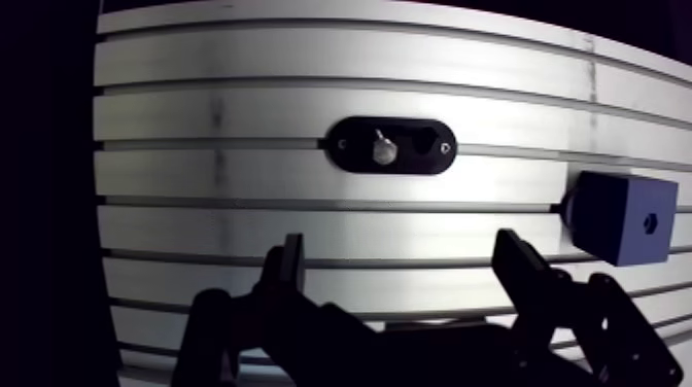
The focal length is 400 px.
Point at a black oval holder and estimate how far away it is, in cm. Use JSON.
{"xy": [412, 165], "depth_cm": 30.7}
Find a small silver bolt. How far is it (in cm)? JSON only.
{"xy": [383, 150], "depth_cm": 26.4}
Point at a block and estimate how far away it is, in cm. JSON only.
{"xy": [623, 218], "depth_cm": 26.0}
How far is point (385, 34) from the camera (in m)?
0.30
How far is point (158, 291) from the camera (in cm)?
33.2
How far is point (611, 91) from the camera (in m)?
0.31
